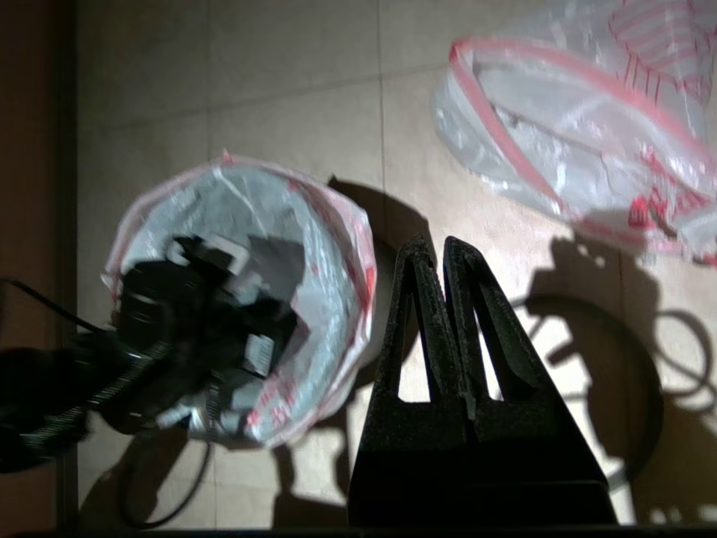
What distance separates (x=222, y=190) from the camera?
0.44 metres

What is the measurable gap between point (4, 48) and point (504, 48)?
0.80m

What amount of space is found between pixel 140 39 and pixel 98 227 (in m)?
0.34

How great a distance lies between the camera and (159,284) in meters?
0.35

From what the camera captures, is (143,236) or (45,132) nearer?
(143,236)

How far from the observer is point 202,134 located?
812mm

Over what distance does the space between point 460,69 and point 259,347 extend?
32.4 cm

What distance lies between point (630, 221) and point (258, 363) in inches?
13.61

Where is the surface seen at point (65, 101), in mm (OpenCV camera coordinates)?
(-518, -297, 899)

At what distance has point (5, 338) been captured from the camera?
801 mm

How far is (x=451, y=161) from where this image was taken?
25.11 inches

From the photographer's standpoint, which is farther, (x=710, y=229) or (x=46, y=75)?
(x=46, y=75)

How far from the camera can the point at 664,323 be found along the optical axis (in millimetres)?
530

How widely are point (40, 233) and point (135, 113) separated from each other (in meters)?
0.26

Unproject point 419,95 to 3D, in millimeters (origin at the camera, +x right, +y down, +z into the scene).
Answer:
(83, -235, 644)

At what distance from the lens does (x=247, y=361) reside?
40.6cm

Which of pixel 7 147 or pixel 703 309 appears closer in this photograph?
pixel 703 309

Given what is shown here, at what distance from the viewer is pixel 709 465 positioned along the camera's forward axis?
0.50 meters

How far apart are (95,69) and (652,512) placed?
1.12 meters

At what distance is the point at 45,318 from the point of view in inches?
33.86

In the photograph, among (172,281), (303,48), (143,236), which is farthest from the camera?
(303,48)

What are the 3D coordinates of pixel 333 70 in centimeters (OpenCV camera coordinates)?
(-3.5, -29.2, 71.1)

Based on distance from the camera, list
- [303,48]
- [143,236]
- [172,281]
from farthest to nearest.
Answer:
[303,48] > [143,236] > [172,281]
